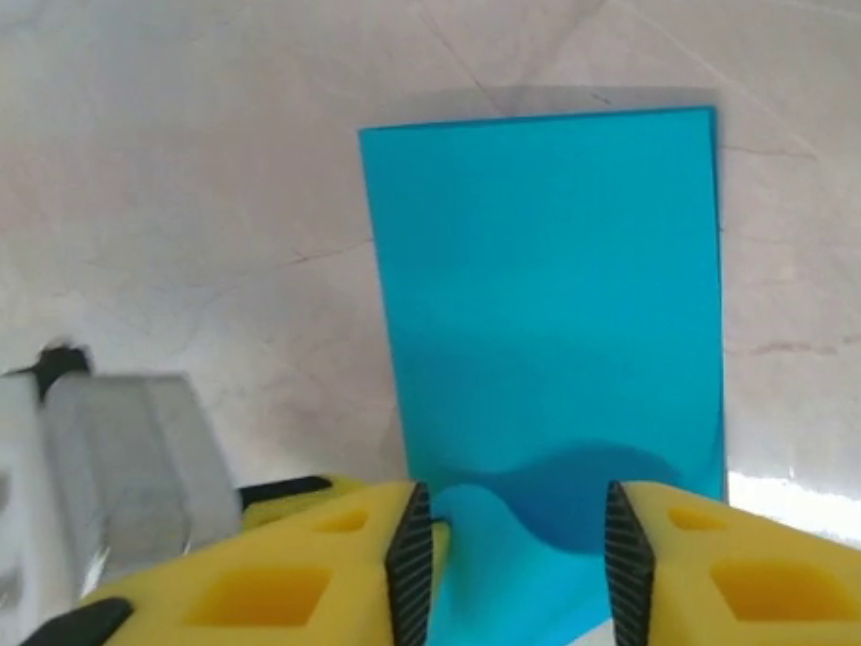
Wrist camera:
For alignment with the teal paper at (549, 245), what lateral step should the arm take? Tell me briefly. Around 0.9 cm to the right.
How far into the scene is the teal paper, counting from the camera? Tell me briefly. About 18.1 cm.
